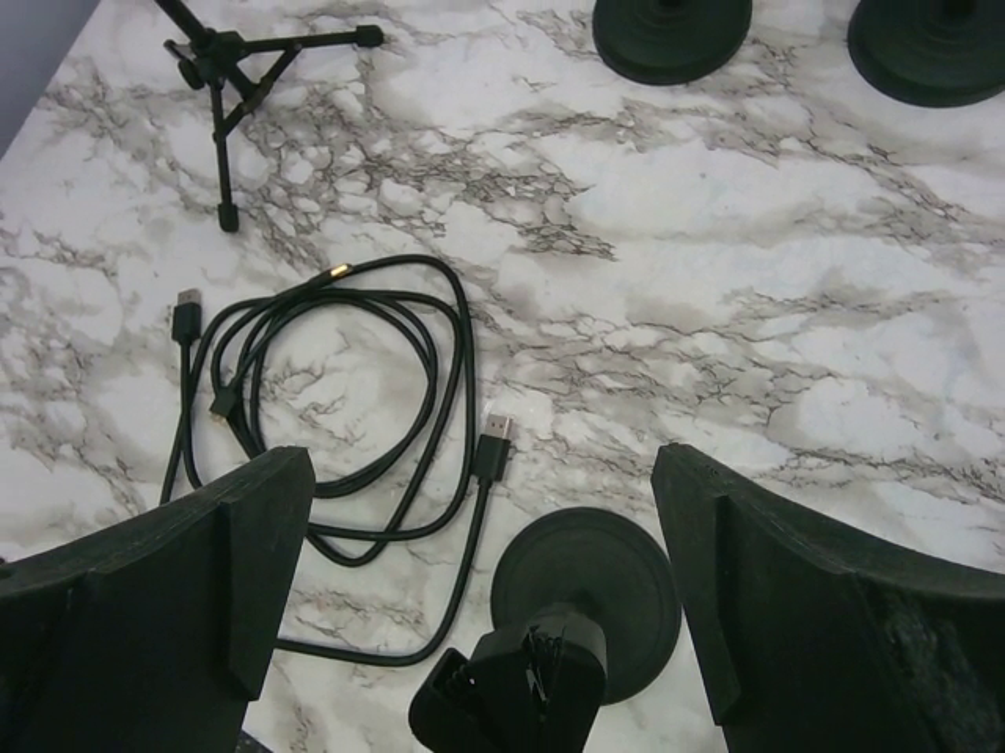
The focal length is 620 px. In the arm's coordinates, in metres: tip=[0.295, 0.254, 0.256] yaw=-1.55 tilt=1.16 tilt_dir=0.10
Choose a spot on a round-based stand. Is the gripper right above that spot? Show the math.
Round-based stand: at (584, 557)
Spot straight below the gripper: (574, 519)
Error right in the image ≈ 0.005 m
Error up in the image ≈ -0.022 m
Image right, in the arm's axes = (cos(yaw), sin(yaw)) = (cos(-1.55), sin(-1.55)) = (0.021, -1.000)
Image up, in the arm's axes = (-sin(yaw), cos(yaw)) = (1.000, 0.021)
Move = error right × image right + error up × image up = 0.005 × (0.021, -1.000) + (-0.022) × (1.000, 0.021) = (-0.022, -0.005) m
New position = tip + move = (0.295, 0.254) + (-0.022, -0.005) = (0.273, 0.249) m
Length of the move = √((-0.022)² + (-0.005)²) = 0.023 m
Lined up (within 0.02 m)? 0.023 ≥ 0.02, so no
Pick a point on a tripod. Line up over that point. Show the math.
Tripod: at (211, 55)
Spot straight below the gripper: (574, 519)
Error right in the image ≈ -0.236 m
Error up in the image ≈ 0.323 m
Image right, in the arm's axes = (cos(yaw), sin(yaw)) = (cos(-1.55), sin(-1.55)) = (0.021, -1.000)
Image up, in the arm's axes = (-sin(yaw), cos(yaw)) = (1.000, 0.021)
Move = error right × image right + error up × image up = -0.236 × (0.021, -1.000) + 0.323 × (1.000, 0.021) = (0.318, 0.243) m
New position = tip + move = (0.295, 0.254) + (0.318, 0.243) = (0.613, 0.497) m
Length of the move = √(0.318² + 0.243²) = 0.400 m
Already lined up (within 0.02 m)? 0.400 ≥ 0.02, so no
